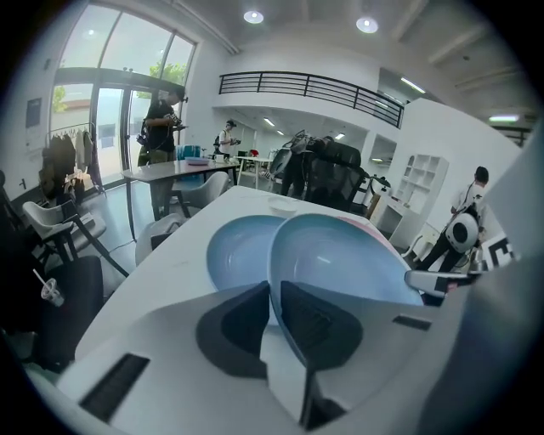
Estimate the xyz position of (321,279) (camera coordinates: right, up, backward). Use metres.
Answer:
(0.063, -0.077, -0.146)

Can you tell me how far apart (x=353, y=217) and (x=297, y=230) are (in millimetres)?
542

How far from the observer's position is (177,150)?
249.8 cm

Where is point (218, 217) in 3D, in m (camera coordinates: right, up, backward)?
(-0.146, 0.005, -0.334)

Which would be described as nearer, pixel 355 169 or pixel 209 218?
pixel 209 218

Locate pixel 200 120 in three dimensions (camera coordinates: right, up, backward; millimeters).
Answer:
(-2365, 3279, -3301)

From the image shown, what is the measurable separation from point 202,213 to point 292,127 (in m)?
6.143

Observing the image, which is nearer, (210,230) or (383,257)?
(383,257)

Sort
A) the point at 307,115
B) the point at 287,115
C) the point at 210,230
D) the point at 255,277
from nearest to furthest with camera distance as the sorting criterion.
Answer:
the point at 255,277 → the point at 210,230 → the point at 307,115 → the point at 287,115

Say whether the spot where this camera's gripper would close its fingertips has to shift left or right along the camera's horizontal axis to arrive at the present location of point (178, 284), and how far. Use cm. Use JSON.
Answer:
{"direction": "left", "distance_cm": 15.0}

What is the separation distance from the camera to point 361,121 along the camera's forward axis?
263.0 cm

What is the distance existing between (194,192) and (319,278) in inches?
33.19

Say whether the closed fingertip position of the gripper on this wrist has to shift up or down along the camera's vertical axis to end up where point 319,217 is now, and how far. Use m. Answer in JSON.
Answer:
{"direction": "up", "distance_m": 0.056}

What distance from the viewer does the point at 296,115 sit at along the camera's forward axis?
11.542 feet

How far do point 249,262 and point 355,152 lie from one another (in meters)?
1.181

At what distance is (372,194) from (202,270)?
3769 mm

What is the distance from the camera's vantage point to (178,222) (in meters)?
0.573

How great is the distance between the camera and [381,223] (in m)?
2.280

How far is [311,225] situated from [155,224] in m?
0.727

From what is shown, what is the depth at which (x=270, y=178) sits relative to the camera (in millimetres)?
4128

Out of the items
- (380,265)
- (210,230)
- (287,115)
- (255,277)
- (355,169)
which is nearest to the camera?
(380,265)

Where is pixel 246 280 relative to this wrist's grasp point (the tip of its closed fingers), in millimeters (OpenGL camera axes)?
(-49, -47, -83)

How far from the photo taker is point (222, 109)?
153.48 inches

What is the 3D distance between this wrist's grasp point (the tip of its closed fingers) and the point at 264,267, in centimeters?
12.3

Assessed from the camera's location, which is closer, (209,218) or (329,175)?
(209,218)

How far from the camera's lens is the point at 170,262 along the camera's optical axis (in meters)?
0.184

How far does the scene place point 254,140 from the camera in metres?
5.691
